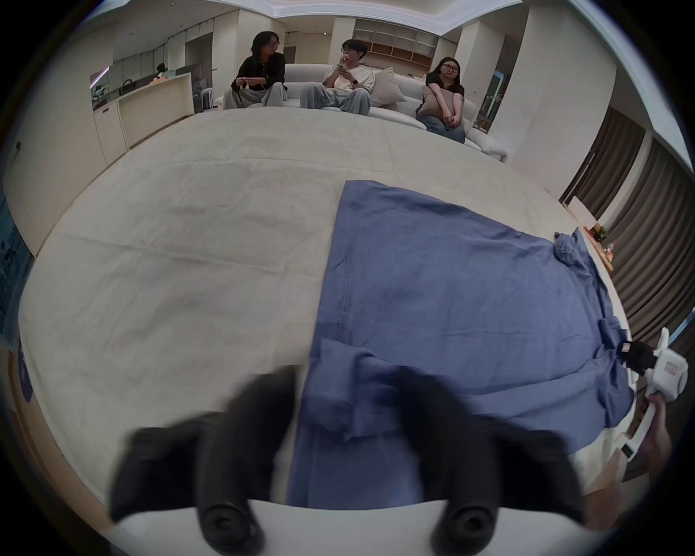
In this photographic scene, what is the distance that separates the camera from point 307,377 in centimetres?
12.1

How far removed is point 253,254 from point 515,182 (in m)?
0.82

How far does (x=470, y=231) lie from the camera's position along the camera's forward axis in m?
0.23

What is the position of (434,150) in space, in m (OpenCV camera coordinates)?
(0.232, -0.342, 0.447)

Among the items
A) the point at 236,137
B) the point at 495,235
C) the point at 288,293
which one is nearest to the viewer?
the point at 288,293

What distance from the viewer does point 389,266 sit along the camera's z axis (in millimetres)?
183

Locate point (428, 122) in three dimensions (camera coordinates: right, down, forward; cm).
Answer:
(64.3, -124.6, 123.9)

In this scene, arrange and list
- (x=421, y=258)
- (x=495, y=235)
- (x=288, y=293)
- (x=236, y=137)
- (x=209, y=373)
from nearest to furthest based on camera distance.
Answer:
(x=209, y=373)
(x=288, y=293)
(x=421, y=258)
(x=495, y=235)
(x=236, y=137)

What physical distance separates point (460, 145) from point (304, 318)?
89.3cm

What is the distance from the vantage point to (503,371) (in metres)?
0.14

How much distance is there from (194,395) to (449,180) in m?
0.46

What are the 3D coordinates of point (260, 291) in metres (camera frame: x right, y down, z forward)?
(-0.068, 0.010, 0.152)

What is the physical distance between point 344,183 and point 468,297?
0.667ft

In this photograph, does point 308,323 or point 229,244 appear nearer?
point 308,323

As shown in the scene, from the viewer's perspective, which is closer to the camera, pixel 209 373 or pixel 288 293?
pixel 209 373

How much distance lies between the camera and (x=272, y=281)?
0.16 meters

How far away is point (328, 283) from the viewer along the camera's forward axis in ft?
0.54

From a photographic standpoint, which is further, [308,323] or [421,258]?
[421,258]

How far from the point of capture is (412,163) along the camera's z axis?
342 mm

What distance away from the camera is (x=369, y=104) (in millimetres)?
1131

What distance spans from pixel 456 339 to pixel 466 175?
0.40 m

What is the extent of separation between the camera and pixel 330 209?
8.57 inches

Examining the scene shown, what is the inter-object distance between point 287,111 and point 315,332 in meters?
0.79
